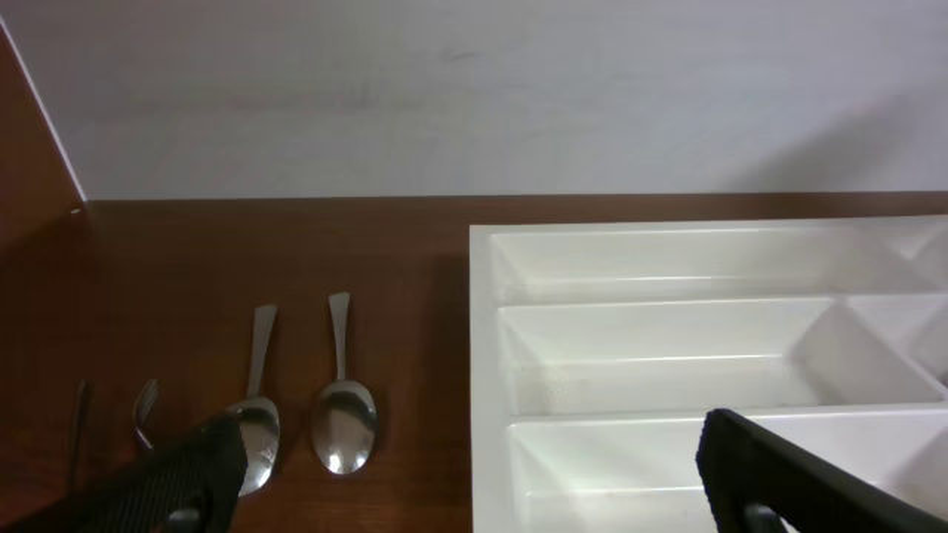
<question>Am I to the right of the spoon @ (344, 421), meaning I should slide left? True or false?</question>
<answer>True</answer>
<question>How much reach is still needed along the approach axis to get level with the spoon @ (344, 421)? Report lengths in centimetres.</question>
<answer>Ignoring sideways offset, the spoon @ (344, 421) is ahead of the fingertips along the gripper's pointing direction by 15.4 cm.</answer>
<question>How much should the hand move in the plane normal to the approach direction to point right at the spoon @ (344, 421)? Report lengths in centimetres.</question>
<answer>The in-plane displacement from the gripper axis to the spoon @ (344, 421) amounts to 8.1 cm to the left and 14.4 cm down.</answer>
